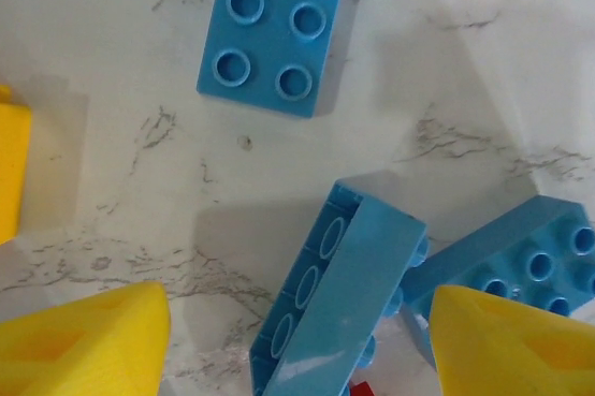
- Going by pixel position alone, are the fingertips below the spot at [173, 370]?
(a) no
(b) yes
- a
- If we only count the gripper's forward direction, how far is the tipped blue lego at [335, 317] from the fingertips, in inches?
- 0.3 in
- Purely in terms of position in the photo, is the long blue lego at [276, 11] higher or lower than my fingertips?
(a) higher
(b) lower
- a
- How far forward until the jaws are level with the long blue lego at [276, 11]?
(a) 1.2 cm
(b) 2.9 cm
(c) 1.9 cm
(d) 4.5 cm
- d
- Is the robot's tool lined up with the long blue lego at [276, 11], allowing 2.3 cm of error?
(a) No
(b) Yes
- a
